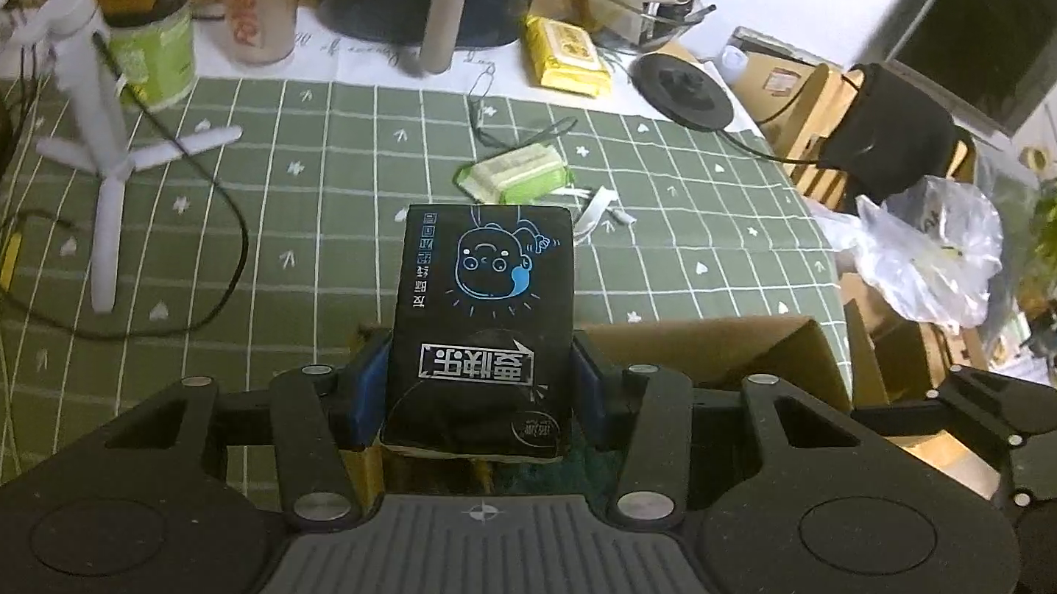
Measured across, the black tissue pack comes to 4.6 cm.
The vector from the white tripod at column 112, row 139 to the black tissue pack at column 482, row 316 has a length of 36.3 cm.
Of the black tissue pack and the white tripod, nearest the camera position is the black tissue pack.
